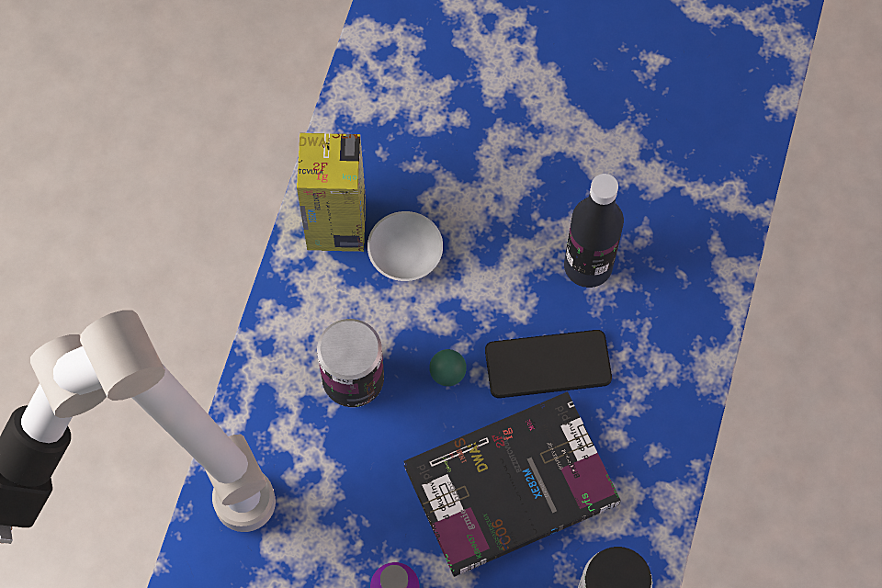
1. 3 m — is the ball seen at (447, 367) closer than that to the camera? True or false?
True.
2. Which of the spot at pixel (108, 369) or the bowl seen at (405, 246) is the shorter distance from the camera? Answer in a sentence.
The spot at pixel (108, 369) is nearer the lens.
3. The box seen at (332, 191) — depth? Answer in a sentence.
It's about 2.09 m away.
